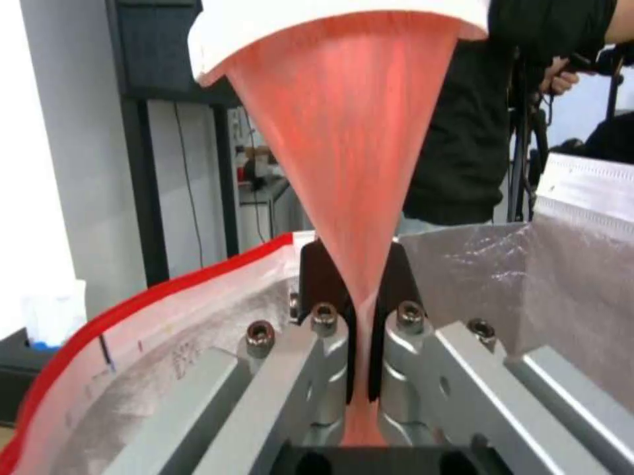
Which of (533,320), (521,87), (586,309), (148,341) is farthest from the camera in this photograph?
(521,87)

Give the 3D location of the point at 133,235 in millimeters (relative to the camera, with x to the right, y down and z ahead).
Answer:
(-474, -4, 833)

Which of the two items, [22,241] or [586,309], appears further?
[22,241]

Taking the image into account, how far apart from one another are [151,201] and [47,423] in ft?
2.218

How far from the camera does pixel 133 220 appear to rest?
0.831m

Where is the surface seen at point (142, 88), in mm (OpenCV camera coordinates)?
(-350, -225, 647)

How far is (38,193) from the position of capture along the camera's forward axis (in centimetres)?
63.7

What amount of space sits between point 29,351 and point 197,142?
2.185 ft

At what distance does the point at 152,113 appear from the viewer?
884 mm

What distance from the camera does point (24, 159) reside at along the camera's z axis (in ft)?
2.049

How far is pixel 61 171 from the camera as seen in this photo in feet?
2.095

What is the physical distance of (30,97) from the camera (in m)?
0.597

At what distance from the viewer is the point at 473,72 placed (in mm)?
865

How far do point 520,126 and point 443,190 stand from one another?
0.278 m

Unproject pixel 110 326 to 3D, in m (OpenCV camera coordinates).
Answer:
(-0.117, 0.038, 0.183)

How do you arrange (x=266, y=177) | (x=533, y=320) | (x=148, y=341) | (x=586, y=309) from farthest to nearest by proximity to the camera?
(x=266, y=177) > (x=533, y=320) > (x=586, y=309) > (x=148, y=341)

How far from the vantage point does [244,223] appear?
5.478ft

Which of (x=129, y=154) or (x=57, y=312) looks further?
(x=129, y=154)

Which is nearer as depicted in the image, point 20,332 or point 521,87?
point 20,332

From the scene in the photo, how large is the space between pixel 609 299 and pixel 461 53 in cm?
78.9

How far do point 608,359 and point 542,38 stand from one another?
0.694m

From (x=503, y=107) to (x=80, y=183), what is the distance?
3.577 feet

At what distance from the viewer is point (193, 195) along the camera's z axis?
1060 mm
